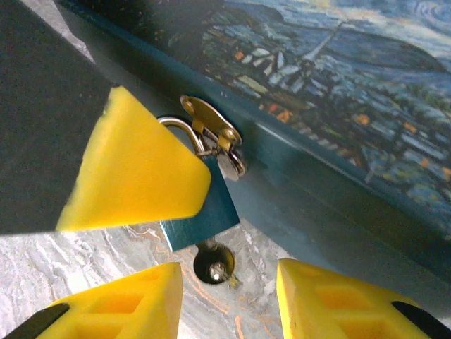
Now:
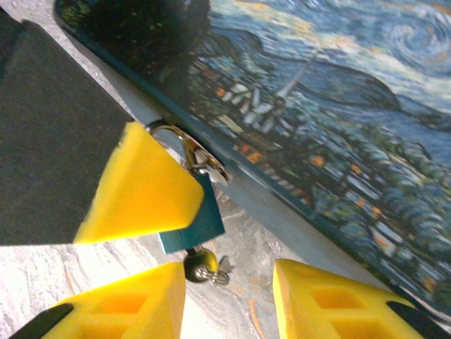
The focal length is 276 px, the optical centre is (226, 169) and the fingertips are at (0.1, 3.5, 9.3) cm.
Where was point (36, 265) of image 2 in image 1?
[23, 289]
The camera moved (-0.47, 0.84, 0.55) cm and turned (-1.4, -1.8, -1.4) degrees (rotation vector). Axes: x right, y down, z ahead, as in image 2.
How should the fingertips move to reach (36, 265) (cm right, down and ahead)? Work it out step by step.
Same point in image 1: (23, 289)
Lens distortion: small
Without the rotation = (23, 289) rotated by (1.4, 1.8, 1.4) degrees = (35, 274)
Disparity in y = 274 - 265 = 9 px, too small to triangulate
Depth by eye ~ 20.2 cm
Right of the camera ~ -14.1 cm
Down from the camera ~ 7.1 cm
From the fingertips = (right, down, depth) - fingertips = (-14.1, 7.1, 20.2) - (0.1, 3.5, 9.3) = (-14.2, 3.6, 10.9) cm
Between the fingers? no
